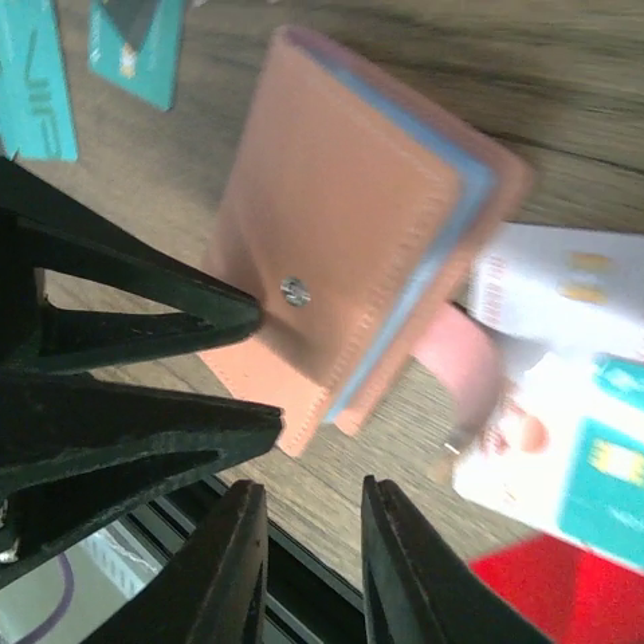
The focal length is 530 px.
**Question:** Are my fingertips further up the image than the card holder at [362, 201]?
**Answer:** No.

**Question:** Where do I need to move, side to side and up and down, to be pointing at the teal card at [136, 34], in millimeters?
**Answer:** 67 mm to the left, 87 mm up.

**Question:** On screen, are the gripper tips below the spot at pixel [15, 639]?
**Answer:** No.

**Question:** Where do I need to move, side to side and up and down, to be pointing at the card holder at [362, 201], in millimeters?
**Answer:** 11 mm to the right, 45 mm up.

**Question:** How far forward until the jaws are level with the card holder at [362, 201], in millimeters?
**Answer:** 49 mm.

